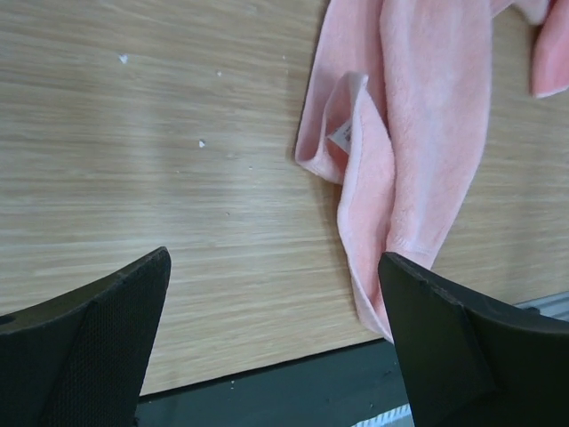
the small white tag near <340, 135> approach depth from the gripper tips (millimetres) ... 156
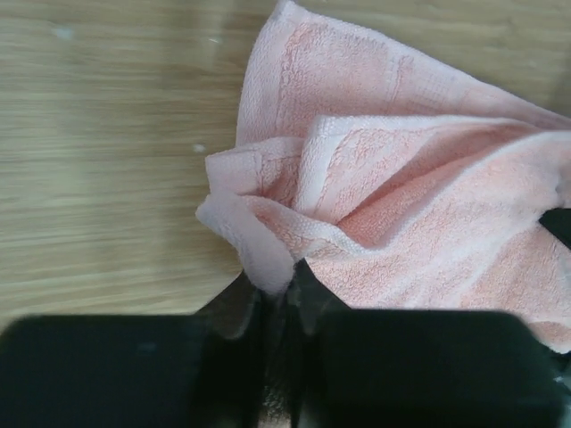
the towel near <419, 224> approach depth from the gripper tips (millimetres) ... 50
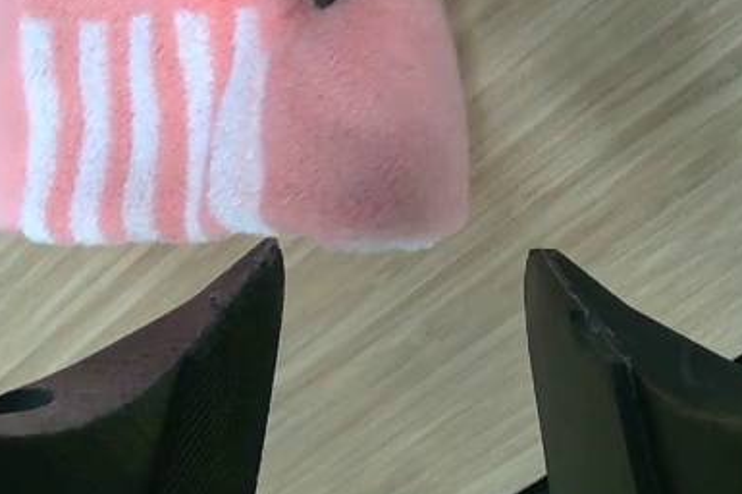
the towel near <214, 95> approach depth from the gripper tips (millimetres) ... 74
